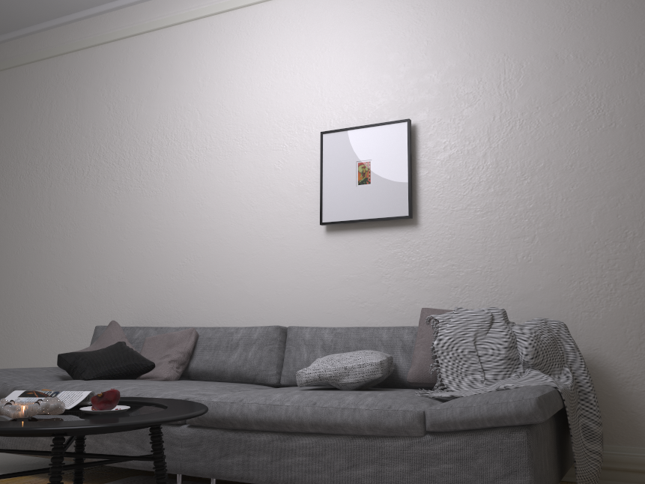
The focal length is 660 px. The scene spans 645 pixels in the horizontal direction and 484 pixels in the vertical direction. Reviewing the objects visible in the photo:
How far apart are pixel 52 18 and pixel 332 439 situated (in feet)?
14.3

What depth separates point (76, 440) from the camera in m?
2.65

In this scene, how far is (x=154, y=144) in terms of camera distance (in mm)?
4747

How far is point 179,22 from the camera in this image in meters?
4.75

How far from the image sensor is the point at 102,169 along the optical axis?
4.96 metres

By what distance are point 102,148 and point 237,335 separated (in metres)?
2.07

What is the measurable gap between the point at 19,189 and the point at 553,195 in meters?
4.13

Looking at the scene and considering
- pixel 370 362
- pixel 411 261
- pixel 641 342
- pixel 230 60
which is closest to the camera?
pixel 370 362

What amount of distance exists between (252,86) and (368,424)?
2.65 m

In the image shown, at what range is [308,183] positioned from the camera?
4.11 m

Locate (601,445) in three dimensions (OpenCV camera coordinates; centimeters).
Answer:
(119, 87, 283)

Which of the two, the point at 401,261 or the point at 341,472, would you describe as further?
the point at 401,261

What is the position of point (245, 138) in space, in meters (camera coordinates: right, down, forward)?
(-0.51, -0.68, 4.38)

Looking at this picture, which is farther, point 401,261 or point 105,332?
point 105,332

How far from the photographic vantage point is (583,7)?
3449mm

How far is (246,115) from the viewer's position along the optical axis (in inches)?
173

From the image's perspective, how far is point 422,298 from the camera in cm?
367

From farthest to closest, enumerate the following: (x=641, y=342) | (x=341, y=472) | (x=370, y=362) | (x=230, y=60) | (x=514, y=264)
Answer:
(x=230, y=60), (x=514, y=264), (x=641, y=342), (x=370, y=362), (x=341, y=472)

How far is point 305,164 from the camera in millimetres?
4134

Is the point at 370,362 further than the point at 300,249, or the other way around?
the point at 300,249

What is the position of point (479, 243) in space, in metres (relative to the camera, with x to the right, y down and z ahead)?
(0.84, 0.01, 3.56)

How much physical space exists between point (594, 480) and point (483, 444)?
765 millimetres

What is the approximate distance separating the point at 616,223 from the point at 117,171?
3.40 metres
